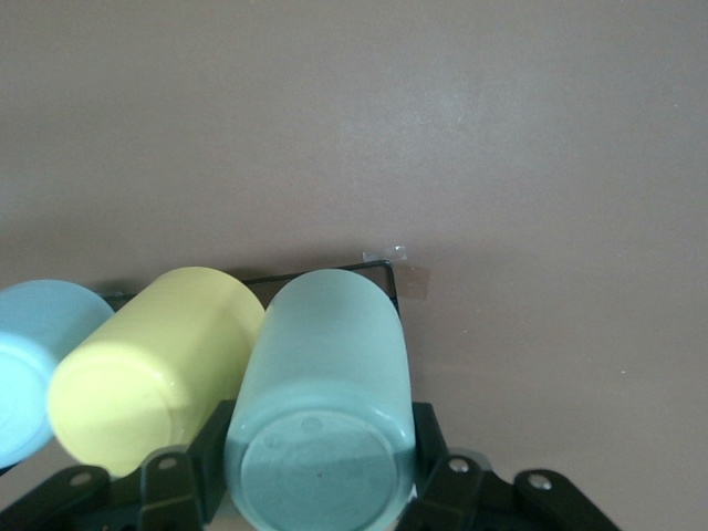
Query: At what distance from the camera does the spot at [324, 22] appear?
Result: 283 mm
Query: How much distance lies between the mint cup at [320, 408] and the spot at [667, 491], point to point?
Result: 356 mm
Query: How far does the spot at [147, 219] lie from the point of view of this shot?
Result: 310 mm
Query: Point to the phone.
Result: Not in frame
